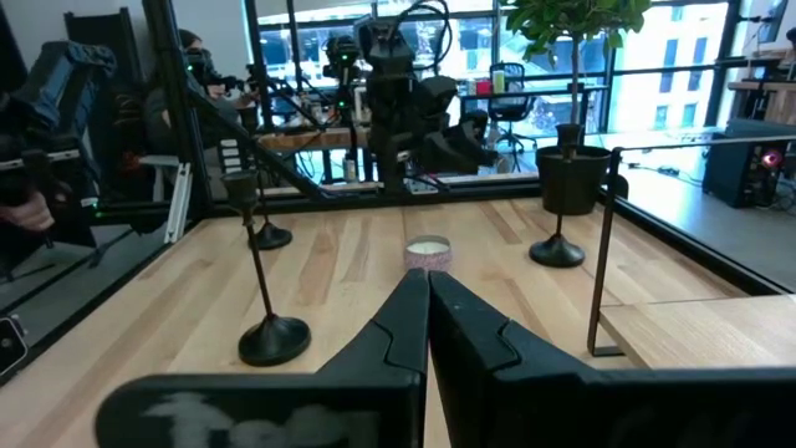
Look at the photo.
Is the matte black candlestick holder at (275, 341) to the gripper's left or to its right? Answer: Left.
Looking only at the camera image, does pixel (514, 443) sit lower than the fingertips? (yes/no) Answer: Yes.
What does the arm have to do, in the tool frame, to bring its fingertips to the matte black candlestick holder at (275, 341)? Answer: Left by 12.2 cm, then down by 17.9 cm, then forward by 21.3 cm.
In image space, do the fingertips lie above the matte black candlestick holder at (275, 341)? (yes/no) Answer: Yes.
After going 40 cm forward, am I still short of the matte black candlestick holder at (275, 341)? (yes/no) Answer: No.
